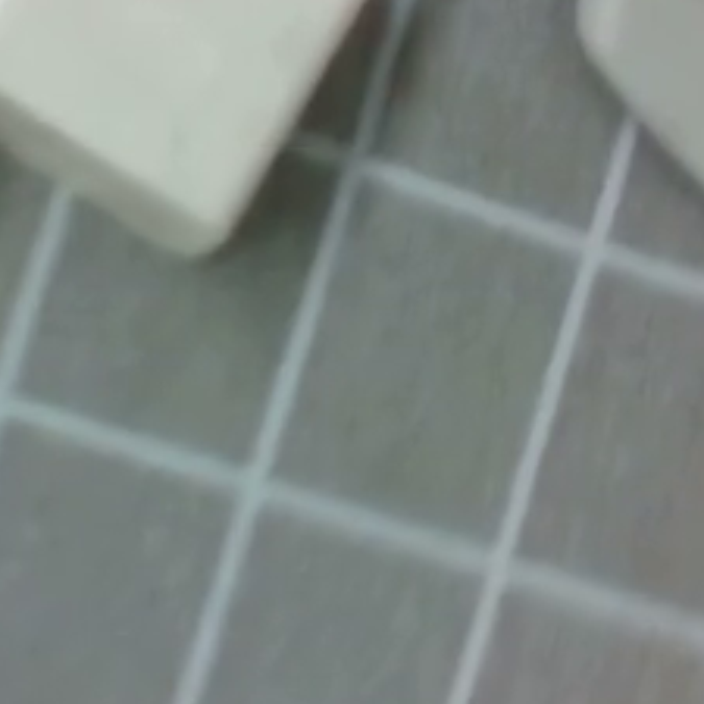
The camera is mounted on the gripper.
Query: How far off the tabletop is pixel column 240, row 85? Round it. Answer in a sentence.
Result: Its height is 0.03 m.
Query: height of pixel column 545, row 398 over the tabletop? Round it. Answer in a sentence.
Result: Its height is 0.00 m.
